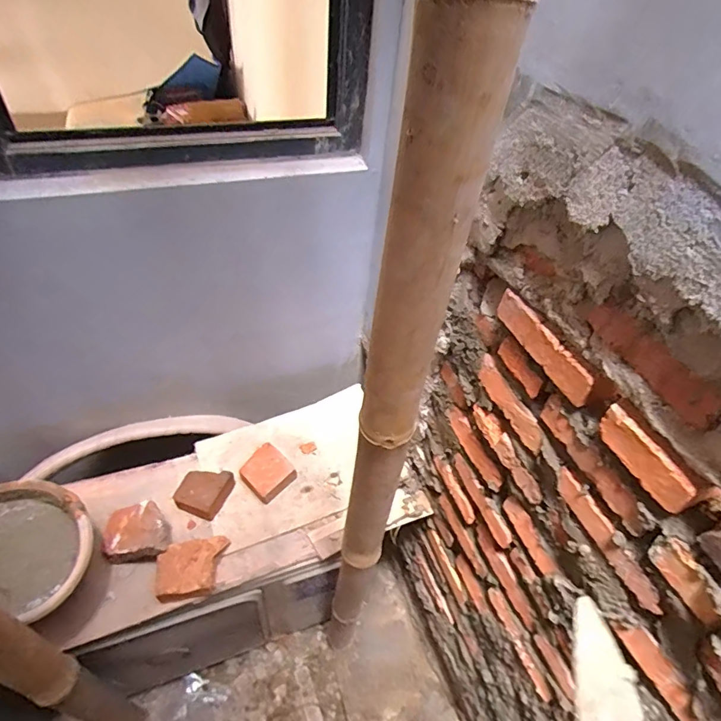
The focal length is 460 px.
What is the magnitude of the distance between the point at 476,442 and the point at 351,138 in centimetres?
62.1

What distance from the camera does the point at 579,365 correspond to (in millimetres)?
562

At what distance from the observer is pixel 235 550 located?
0.974m

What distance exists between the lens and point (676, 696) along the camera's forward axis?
1.710ft

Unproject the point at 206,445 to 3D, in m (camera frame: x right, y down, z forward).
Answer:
(-0.373, 0.205, 1.123)

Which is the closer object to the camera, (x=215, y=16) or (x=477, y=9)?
(x=477, y=9)

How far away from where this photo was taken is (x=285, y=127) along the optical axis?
88.7 cm

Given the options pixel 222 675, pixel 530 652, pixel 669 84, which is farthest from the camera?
pixel 222 675

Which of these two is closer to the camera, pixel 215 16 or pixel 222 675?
pixel 222 675

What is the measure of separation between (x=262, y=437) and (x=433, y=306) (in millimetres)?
811

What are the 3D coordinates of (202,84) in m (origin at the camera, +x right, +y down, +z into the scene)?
(-0.709, -1.241, 2.091)

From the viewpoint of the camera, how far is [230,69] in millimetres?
2266

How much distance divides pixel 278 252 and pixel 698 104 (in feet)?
2.727

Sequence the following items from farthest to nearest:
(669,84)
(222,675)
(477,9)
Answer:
1. (222,675)
2. (669,84)
3. (477,9)

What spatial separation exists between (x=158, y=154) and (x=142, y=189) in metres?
0.071

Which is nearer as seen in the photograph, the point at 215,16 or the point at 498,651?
the point at 498,651

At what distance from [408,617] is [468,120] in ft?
4.661

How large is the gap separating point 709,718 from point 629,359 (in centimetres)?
38.7

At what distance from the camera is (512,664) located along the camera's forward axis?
872 mm

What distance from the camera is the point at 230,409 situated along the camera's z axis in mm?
1285

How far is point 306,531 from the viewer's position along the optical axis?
1.004m

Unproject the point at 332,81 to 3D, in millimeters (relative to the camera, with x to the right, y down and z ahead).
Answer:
(-51, -504, 838)

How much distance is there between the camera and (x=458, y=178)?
33.3 cm
